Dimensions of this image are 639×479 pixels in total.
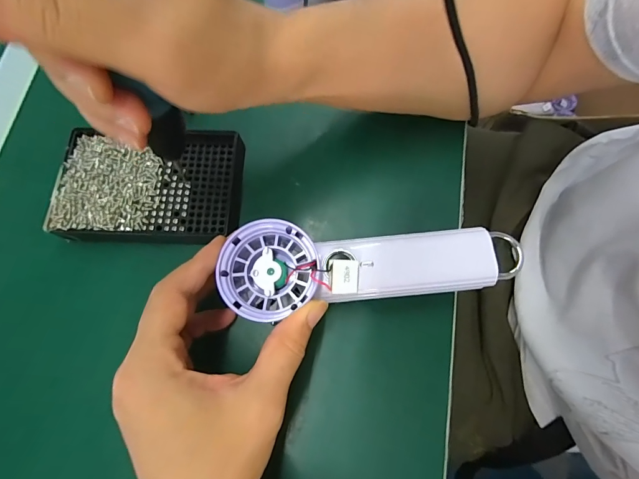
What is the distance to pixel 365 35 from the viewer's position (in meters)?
0.193

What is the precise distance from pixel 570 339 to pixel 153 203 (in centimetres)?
37.5

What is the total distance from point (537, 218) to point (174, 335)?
392mm

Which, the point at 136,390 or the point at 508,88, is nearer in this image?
the point at 136,390

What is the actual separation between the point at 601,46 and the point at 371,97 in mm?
153

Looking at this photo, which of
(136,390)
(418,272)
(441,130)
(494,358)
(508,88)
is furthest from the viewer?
(494,358)

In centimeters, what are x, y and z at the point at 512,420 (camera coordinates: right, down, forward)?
(20.9, 19.6, 37.8)

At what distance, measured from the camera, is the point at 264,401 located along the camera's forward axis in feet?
0.559

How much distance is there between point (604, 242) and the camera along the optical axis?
0.278 meters

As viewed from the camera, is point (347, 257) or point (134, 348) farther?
point (347, 257)

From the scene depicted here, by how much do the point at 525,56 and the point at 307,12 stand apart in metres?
0.165

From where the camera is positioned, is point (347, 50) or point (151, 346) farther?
point (347, 50)

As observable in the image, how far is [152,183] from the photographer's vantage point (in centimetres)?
27.3

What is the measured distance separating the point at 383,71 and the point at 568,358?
292 millimetres

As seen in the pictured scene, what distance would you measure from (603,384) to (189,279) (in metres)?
0.309

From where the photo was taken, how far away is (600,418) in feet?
0.783

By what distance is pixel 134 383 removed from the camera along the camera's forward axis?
0.161 meters

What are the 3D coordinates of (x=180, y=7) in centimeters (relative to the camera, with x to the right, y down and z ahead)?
(-5.1, -8.6, 12.9)

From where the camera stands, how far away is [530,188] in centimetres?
41.7

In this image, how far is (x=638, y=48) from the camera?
211 millimetres

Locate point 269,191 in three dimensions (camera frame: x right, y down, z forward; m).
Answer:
(-0.048, -0.046, 0.334)

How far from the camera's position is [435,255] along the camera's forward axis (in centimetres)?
22.4

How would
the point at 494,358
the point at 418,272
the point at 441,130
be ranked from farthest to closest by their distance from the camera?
the point at 494,358 → the point at 441,130 → the point at 418,272
